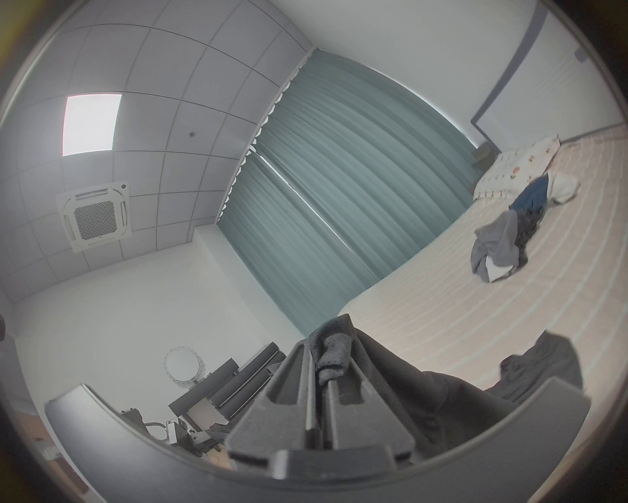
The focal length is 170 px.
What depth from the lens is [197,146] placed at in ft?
5.294

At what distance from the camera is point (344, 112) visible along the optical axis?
1503 millimetres

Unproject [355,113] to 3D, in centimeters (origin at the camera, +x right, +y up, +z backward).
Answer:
(44.2, 145.8, -146.3)

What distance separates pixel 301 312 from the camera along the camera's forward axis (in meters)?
2.535

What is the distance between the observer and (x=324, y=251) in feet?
6.781

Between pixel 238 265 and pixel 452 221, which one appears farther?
pixel 238 265

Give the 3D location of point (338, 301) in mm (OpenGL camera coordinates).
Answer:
(323, -650, -2159)

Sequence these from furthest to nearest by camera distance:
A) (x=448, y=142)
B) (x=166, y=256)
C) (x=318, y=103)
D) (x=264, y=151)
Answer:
(x=166, y=256) → (x=264, y=151) → (x=318, y=103) → (x=448, y=142)

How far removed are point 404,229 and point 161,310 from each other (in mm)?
3370

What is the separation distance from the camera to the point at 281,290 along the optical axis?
260.6cm

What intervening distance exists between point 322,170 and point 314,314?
195.5 centimetres

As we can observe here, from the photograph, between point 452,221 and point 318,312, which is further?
point 318,312

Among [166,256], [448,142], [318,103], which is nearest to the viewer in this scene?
[448,142]

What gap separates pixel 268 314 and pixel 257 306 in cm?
22.7

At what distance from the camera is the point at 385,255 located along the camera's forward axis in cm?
173.3

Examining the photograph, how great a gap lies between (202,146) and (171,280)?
6.885ft

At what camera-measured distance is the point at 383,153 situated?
57.95 inches

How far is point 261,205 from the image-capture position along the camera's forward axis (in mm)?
2374

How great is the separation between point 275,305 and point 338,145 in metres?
2.490

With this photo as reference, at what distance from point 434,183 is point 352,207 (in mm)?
861

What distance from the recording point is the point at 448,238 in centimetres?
97.2

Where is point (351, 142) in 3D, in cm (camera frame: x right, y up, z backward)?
(40.5, 114.4, -157.8)

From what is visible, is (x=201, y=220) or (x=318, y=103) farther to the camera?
(x=201, y=220)
